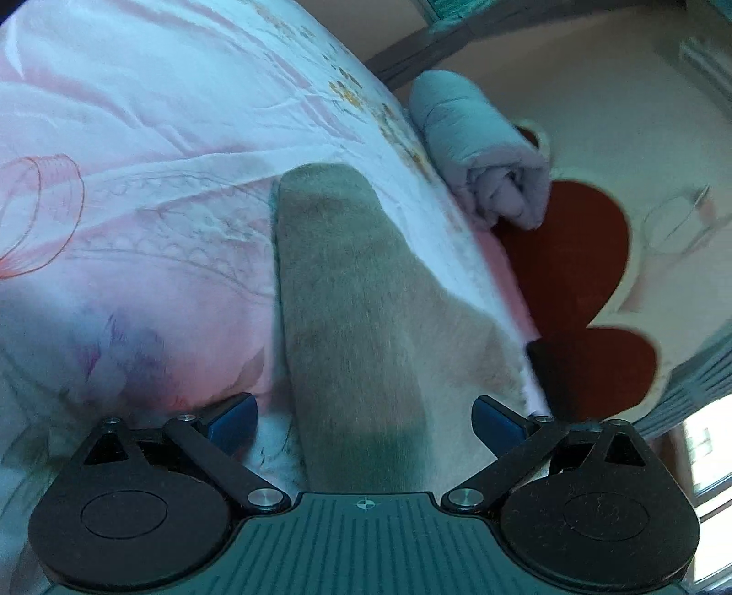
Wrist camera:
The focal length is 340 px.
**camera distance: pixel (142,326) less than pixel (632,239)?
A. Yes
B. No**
A

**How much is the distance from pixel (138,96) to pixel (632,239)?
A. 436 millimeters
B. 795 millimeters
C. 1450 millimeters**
C

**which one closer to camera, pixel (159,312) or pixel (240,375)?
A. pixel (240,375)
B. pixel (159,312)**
B

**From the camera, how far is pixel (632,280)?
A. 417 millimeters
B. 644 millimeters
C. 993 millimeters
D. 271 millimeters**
C

